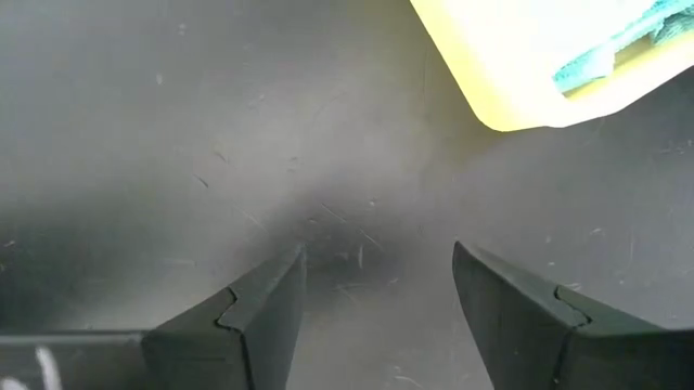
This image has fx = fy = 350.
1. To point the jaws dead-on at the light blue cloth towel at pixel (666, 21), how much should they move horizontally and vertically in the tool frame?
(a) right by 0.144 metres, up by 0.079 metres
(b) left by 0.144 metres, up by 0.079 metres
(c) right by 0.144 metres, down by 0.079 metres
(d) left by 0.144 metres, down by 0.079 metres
a
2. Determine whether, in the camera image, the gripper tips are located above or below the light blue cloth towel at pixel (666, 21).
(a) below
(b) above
a
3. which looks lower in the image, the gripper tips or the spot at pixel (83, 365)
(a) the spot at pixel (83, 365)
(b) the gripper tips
a
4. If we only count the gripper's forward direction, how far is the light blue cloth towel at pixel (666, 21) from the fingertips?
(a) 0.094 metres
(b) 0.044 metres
a
